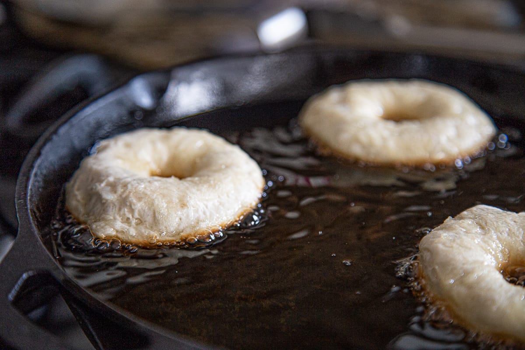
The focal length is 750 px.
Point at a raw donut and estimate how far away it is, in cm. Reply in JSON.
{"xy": [163, 186], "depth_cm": 30.5}
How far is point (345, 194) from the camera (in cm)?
32.8
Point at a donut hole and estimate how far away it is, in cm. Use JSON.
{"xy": [410, 110], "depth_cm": 38.1}
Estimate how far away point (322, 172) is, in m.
0.343
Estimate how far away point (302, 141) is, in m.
0.367
